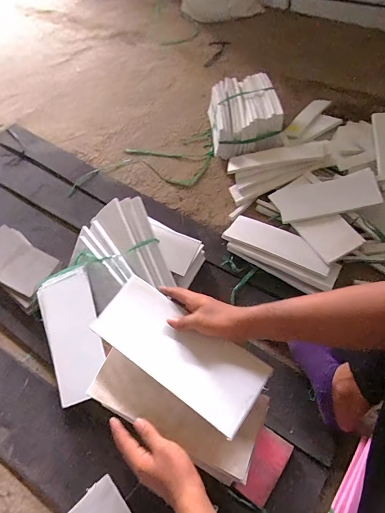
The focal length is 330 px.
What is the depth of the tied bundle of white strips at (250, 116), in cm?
111.4
